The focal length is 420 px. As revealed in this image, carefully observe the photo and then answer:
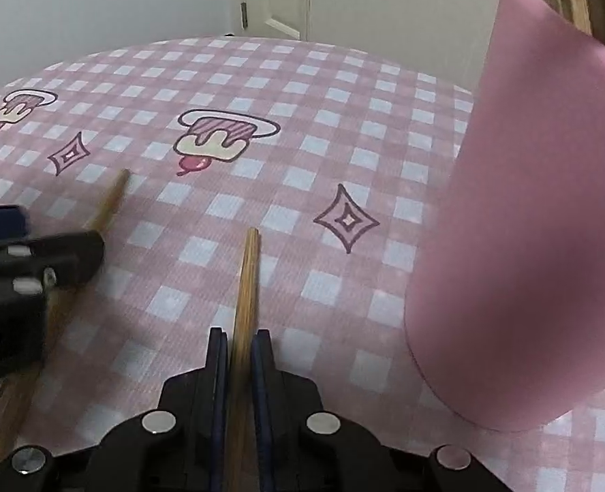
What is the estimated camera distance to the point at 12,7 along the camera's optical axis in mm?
958

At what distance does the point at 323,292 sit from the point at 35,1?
1.453m

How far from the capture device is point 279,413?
0.277 ft

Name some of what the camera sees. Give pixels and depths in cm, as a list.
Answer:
- desk (306, 121): 20.5 cm
- pink cup (578, 230): 6.0 cm

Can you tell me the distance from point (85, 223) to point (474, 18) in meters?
0.345

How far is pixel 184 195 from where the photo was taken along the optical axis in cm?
17.2

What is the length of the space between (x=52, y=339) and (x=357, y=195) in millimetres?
131

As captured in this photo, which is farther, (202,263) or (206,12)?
(206,12)

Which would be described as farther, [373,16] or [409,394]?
[373,16]

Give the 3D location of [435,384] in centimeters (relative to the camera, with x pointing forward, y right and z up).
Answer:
(12.1, 4.2, -4.2)

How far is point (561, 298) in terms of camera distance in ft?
0.229

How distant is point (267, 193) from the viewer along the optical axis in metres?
0.174

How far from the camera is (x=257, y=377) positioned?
0.329 feet

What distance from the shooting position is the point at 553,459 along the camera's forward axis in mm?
108

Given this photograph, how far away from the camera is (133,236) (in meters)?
0.157

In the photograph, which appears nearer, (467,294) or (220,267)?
(467,294)

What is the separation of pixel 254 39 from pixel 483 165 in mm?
240

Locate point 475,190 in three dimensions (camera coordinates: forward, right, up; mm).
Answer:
(86, 38, 12)
